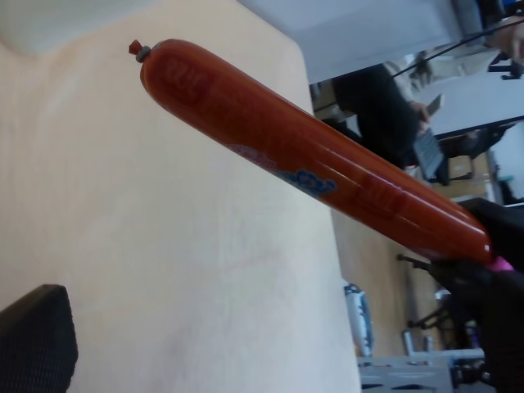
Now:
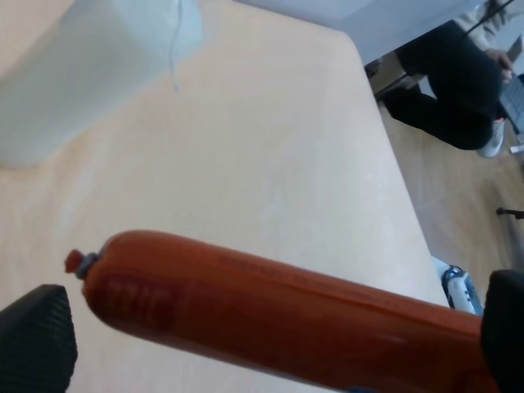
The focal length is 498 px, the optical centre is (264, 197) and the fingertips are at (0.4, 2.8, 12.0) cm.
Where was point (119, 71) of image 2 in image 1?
out of view
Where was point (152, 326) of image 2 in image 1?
[189, 99]
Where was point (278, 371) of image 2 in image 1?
[258, 152]
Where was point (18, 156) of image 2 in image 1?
[23, 42]
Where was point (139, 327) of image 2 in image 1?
[177, 101]
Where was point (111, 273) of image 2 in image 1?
[171, 53]
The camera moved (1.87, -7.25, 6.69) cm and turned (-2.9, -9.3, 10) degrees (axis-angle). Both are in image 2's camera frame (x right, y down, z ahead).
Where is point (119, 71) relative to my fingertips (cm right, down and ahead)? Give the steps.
In image 1: out of view, so can't triangulate
Estimated depth ≈ 21.6 cm
Right of the camera = (x - centre x) * depth / focal length = (119 - 264) * 21.6 / 498 = -6.3 cm
Down from the camera = (y - centre y) * depth / focal length = (71 - 197) * 21.6 / 498 = -5.5 cm
From the fingertips = (right, down, depth) - fingertips = (-6.3, -5.5, 21.6) - (0.4, 2.8, 12.0) = (-6.7, -8.3, 9.6) cm
Would closing now pinch that exact spot? no
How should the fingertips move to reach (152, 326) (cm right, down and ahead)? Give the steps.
In image 1: (189, 99)
Lens distortion: small
With the camera's turn undone = (189, 99) rotated by (2.9, 9.3, -10) degrees = (252, 82)
Shift in y = 82 - 326 = -244 px
Pixels from centre = 82 - 197 = -115 px
Depth = (focal length * move down - pixels from centre * move ahead) / shift = (498 * (-7.25) - (-115) * 6.69) / (-244) = (-3610.5 - (-769.35)) / (-244) = -2841.15 / (-244) = 11.6 cm
Right of the camera = (x - centre x) * depth / focal length = (152 - 264) * 11.6 / 498 = -2.6 cm
Down from the camera = (y - centre y) * depth / focal length = (326 - 197) * 11.6 / 498 = 3.0 cm
From the fingertips = (right, down, depth) - fingertips = (-2.6, 3.0, 11.6) - (0.4, 2.8, 12.0) = (-3.0, 0.2, -0.4) cm
Would closing now pinch that exact spot? maybe
